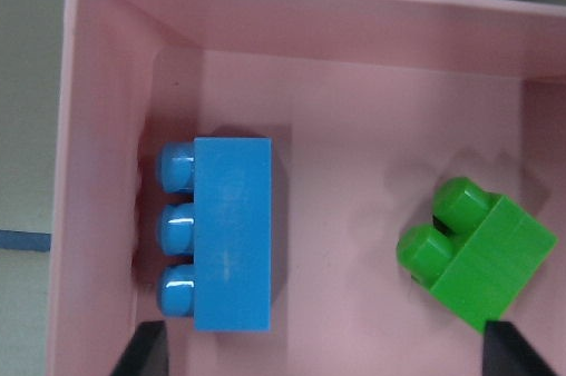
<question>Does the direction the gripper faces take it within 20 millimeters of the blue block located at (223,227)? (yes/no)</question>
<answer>no</answer>
